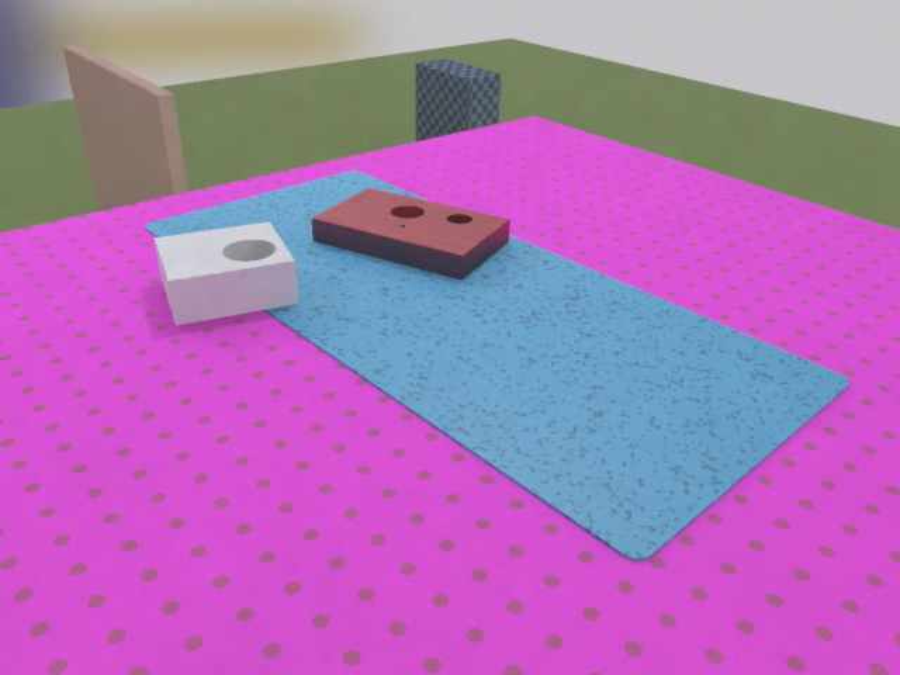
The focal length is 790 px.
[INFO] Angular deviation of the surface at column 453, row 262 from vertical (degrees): 1
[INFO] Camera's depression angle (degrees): 31
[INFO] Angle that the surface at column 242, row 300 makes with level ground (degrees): 90
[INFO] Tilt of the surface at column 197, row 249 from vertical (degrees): 90
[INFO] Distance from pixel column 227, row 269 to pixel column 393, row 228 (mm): 148
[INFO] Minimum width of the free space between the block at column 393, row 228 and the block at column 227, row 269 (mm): 47
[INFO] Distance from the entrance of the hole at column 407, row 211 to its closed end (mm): 8
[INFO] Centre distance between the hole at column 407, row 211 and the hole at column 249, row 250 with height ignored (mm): 152
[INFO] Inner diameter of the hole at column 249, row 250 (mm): 37
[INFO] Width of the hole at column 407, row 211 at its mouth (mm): 28
